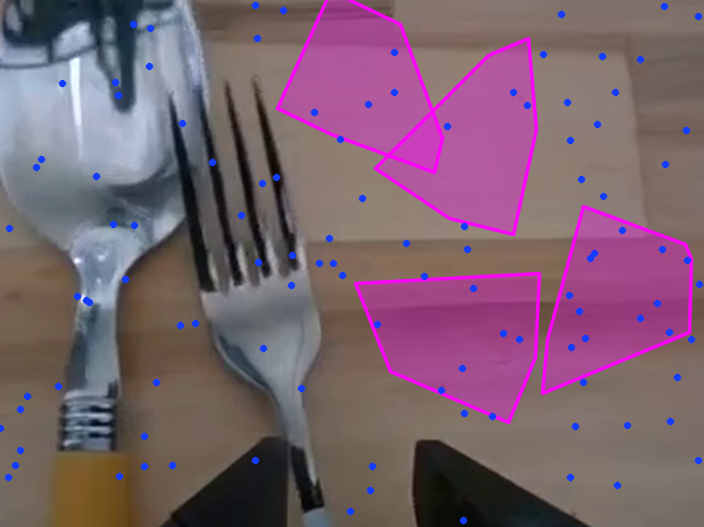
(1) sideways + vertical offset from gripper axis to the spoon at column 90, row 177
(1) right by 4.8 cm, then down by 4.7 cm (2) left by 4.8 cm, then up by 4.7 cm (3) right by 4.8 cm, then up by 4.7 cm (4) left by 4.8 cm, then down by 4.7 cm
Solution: 2
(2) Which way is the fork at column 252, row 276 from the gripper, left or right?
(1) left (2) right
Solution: 1
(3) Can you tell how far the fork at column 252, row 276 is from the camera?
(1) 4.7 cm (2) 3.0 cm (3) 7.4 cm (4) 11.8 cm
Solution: 4
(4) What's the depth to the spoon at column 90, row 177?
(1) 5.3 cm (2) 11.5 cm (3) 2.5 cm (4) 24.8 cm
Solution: 2
